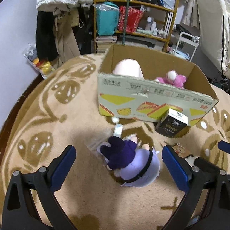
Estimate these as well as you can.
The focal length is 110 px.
> Say the depth of the cardboard box at [149, 106].
191 mm
> At what distance from the camera does the purple plush doll at [131, 164] appear?
146 mm
> Give me the depth of the point at [163, 111].
199 mm
